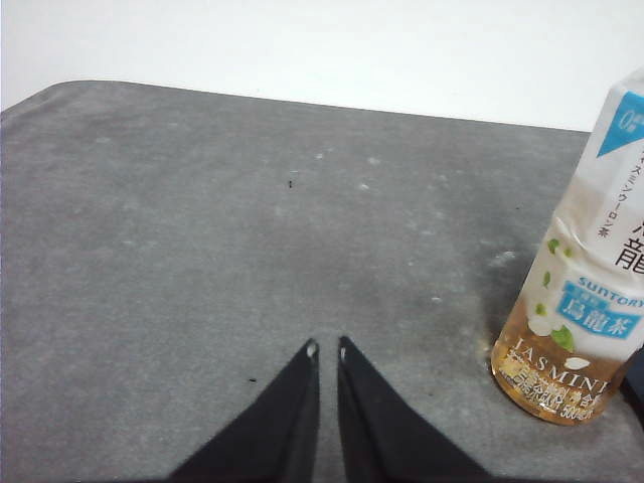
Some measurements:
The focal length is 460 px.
Question: which one closer to camera, the spot at (30, 220) or the spot at (617, 151)? Tell me briefly.
Answer: The spot at (617, 151), it seems.

Question: Can you estimate how far the spot at (30, 220) is from the spot at (407, 143)? Measure in centimetres. Answer in a sentence.
Answer: The distance is about 42.7 centimeters.

Question: What depth does the camera see the spot at (53, 229) at? Measure in centimetres. Tell me briefly.
Answer: Estimated at 35.4 centimeters.

Question: Do you think the spot at (407, 143) or the spot at (199, 410) is closer to the camera? Answer in a sentence.
Answer: The spot at (199, 410) sits closer.

Question: How far into the scene is the spot at (174, 94), counting from the camera? Measure in centimetres. Tell me briefly.
Answer: 66.3 centimeters.

Question: If I'm looking through this camera, how far away is the spot at (308, 105)? Measure in centimetres. Answer in a sentence.
Answer: I'd say 69.2 centimeters.

